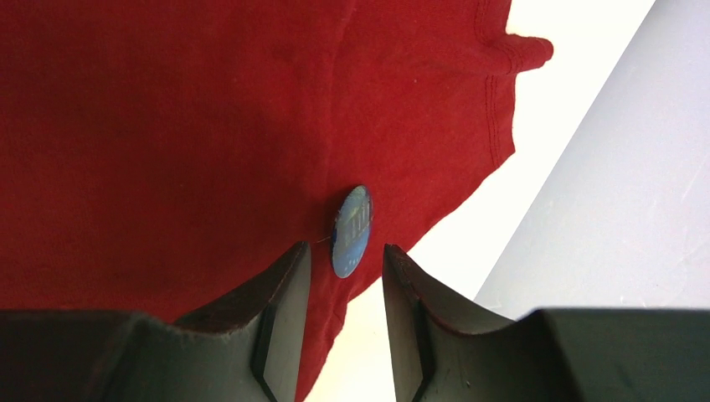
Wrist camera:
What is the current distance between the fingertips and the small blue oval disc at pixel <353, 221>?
1.6cm
